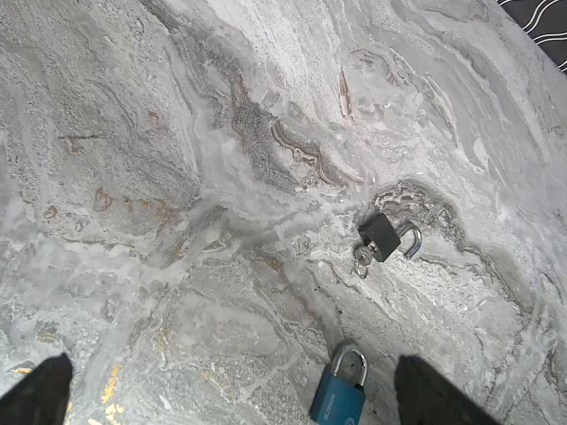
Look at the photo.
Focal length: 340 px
Can you confirm the blue padlock lies to the right of the end effector? (yes/no)
Answer:
Yes
left or right of the jaws: the silver shackle near (345, 349)
Answer:
Right
How far ahead of the fingertips, in the direction they point, is the blue padlock?
Answer:
Approx. 10.0 cm
How far up or down in the gripper frame must the TCP shift to be aligned with the blue padlock?
Answer:
16.5 cm down
Can you tell how far the silver shackle near (345, 349) is from the camera?
Answer:
Approx. 27.6 cm
